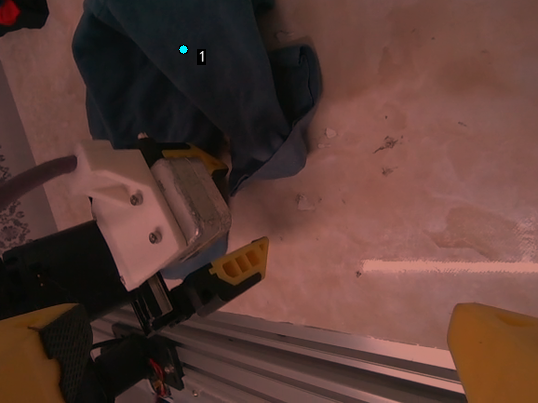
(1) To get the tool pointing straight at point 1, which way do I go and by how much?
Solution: 5.4 centimeters left, then 4.8 centimeters up.
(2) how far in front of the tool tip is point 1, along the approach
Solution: About 18.3 centimeters.
